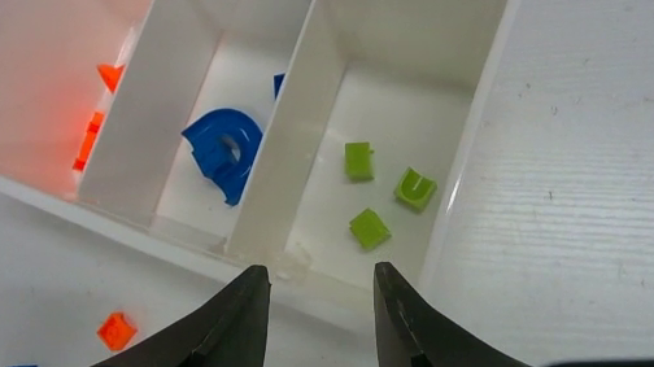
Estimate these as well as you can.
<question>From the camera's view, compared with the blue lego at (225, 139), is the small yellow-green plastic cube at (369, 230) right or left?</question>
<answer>Right.</answer>
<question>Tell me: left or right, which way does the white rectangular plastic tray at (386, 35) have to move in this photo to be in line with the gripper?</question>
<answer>Left.</answer>
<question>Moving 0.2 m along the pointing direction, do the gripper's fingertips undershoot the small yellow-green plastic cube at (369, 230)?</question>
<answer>No.</answer>
